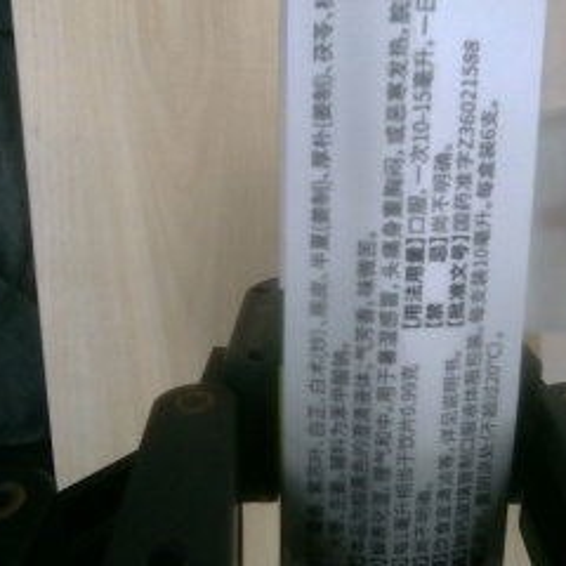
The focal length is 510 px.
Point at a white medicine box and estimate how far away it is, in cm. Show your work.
Pixel: (406, 237)
Edge pixels: (281, 281), (526, 284)
Size in the image = sqrt((526 - 281)^2 + (284 - 281)^2) = 245 px
Real size: about 3.2 cm
Depth = focal length * real size / size in the image = 510 * 3.2 / 245 = 6.7 cm
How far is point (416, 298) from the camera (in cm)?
6.5
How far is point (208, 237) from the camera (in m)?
0.215
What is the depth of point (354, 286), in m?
0.065
